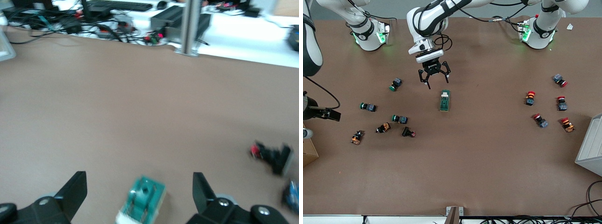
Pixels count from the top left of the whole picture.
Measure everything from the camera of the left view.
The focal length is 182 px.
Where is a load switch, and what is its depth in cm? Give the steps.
Location: (142, 203)
Opposite edges: (126, 198), (158, 211)
Size in pixels = sqrt((158 - 126)^2 + (211 - 198)^2) = 35 px
True size ≈ 5.0 cm
Depth = focal length * true size / size in pixels = 182 * 5.0 / 35 = 26.0 cm
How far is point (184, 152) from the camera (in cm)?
36.7
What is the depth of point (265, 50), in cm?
69.9
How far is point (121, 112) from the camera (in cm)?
45.5
